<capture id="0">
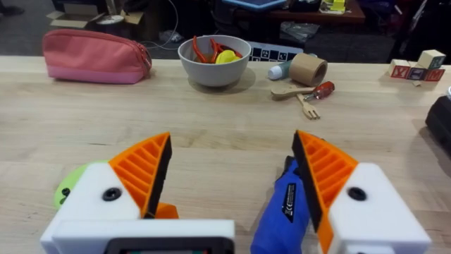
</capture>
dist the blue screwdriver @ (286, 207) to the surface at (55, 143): 37.5 cm
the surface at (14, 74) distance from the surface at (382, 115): 79.6 cm
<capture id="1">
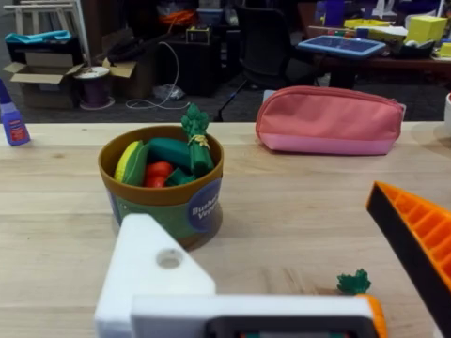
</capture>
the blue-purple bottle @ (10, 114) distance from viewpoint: 56.7 cm
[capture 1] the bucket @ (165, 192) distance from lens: 33.4 cm
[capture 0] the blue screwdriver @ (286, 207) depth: 27.2 cm
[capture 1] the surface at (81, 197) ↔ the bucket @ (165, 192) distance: 19.1 cm
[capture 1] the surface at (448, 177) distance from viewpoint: 52.2 cm
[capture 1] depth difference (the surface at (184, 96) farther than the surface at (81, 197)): 273.2 cm
